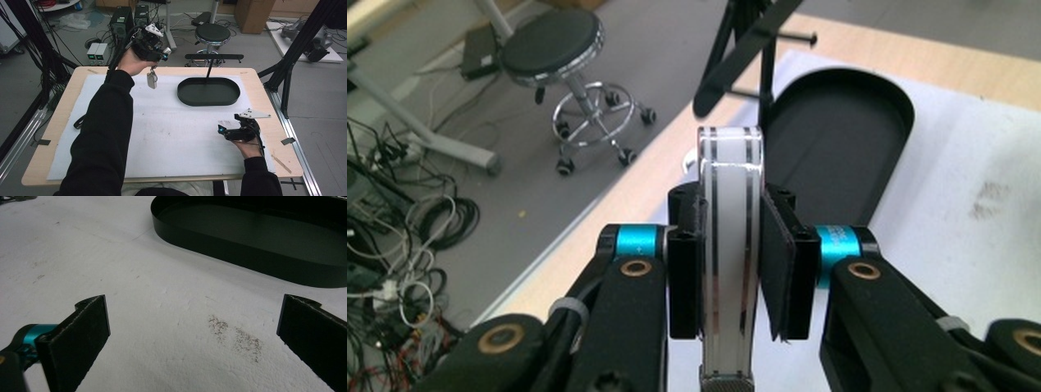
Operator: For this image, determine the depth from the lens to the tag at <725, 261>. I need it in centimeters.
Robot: In this image, the depth of the tag at <725, 261> is roughly 8.7 centimetres.
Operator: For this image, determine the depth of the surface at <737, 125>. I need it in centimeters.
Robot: In this image, the depth of the surface at <737, 125> is roughly 47.5 centimetres.
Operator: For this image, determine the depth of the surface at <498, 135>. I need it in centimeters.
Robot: In this image, the depth of the surface at <498, 135> is roughly 153.2 centimetres.
